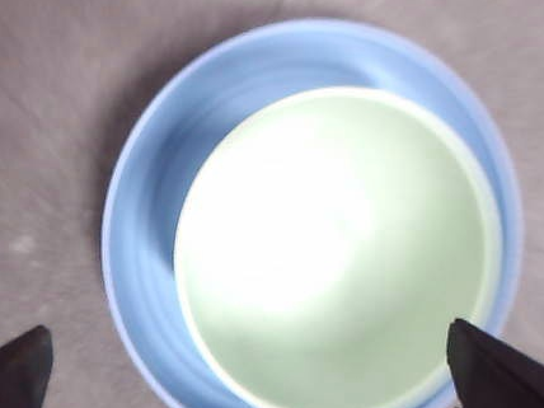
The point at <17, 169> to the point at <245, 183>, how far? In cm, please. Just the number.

10.4

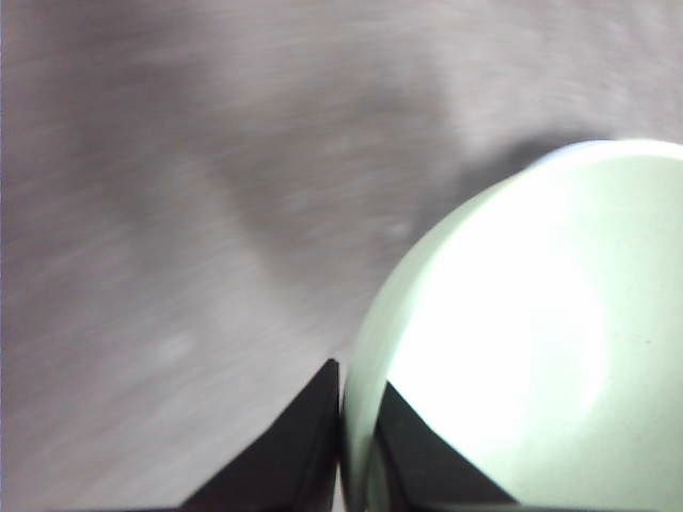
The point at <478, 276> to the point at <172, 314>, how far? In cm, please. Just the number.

15.1

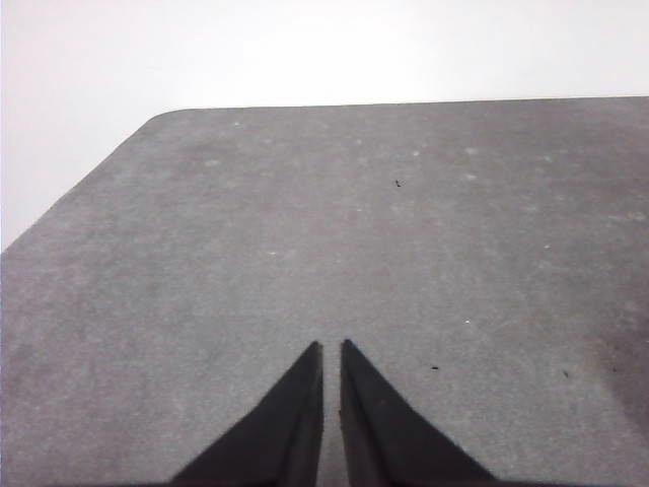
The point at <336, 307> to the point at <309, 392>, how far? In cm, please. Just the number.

22.3

